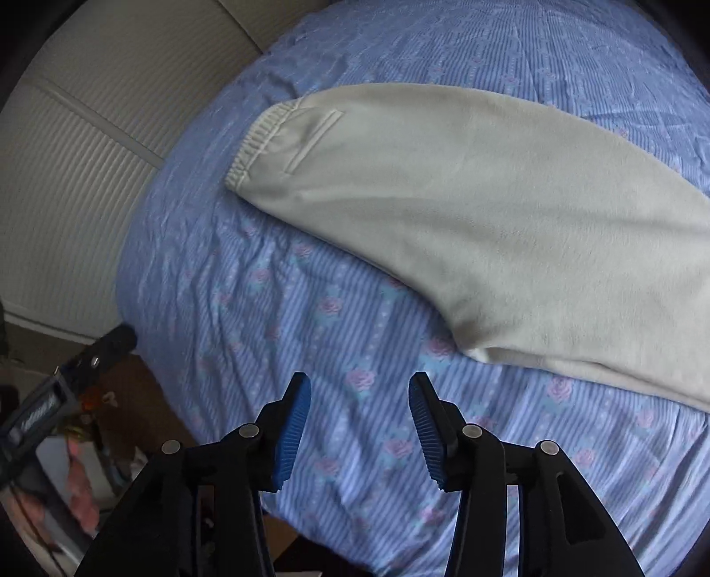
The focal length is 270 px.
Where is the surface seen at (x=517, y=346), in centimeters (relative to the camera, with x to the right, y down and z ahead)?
(10.4, 2.7, 15.6)

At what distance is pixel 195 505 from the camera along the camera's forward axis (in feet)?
0.163

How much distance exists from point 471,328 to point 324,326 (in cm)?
13.0

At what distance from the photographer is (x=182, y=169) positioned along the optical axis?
1.569ft

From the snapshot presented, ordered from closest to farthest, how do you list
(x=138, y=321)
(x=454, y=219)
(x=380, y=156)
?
(x=454, y=219)
(x=380, y=156)
(x=138, y=321)

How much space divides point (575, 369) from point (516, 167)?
17.7 cm

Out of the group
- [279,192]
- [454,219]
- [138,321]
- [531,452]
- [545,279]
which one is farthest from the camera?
[138,321]

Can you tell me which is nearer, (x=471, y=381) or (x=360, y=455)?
(x=471, y=381)

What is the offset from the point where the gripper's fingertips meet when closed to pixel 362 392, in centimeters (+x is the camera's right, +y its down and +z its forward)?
(0.3, 3.6, 9.1)

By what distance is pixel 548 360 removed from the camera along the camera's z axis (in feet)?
0.513

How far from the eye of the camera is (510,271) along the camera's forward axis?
0.600 feet

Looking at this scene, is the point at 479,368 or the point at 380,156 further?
the point at 380,156

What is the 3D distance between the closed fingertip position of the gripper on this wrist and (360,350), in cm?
10.1

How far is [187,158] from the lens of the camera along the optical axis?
48.4cm

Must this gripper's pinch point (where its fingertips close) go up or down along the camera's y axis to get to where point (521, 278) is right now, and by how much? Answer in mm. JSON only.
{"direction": "up", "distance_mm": 56}

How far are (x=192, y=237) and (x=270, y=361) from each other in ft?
0.878

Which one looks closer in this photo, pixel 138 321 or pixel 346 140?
pixel 346 140

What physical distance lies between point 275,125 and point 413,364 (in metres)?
0.321

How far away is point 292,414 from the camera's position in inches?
3.53

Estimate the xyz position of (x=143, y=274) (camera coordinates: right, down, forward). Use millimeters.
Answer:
(-454, -65, 445)

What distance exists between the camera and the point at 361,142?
9.47 inches

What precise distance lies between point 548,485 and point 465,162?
9.71 inches

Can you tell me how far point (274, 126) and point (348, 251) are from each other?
0.204 m

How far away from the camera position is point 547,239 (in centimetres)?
17.5

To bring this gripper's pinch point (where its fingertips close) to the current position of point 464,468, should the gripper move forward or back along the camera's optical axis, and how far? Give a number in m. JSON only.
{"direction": "back", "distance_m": 0.064}

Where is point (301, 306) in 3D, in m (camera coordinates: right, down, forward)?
(-0.055, 0.002, 0.264)

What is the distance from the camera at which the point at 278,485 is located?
0.064 metres
